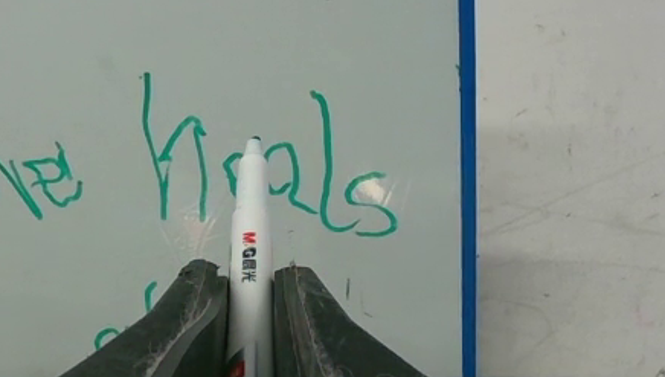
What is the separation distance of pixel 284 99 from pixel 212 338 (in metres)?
0.176

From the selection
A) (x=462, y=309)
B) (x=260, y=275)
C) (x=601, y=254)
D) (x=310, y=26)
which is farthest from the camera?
(x=601, y=254)

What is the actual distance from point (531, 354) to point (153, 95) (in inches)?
9.02

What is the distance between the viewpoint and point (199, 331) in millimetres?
95

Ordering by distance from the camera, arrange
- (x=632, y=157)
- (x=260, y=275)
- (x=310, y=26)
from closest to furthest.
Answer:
1. (x=260, y=275)
2. (x=310, y=26)
3. (x=632, y=157)

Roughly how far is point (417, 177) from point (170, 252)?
0.116 meters

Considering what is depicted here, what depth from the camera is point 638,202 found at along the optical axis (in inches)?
15.66

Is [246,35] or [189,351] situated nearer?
[189,351]

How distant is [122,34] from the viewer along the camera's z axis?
0.267 m

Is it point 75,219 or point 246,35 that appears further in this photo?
point 75,219

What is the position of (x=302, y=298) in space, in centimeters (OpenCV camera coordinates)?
(-0.5, 1.9, 11.3)

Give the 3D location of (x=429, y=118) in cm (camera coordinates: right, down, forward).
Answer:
(3.7, -2.7, 26.5)

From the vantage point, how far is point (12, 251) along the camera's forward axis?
30.9 centimetres

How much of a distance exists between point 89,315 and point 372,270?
5.58 inches

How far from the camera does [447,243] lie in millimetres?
281

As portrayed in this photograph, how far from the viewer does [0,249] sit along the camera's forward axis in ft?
1.014

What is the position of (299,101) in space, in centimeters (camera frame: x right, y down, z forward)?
(-1.4, -3.5, 26.8)

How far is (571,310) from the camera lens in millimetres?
363

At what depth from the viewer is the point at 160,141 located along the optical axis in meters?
0.281

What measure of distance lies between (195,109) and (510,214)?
8.27 inches

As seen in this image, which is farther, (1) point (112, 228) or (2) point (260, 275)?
(1) point (112, 228)

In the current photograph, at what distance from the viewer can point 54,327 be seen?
0.321m

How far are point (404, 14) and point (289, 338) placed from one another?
17.9 centimetres
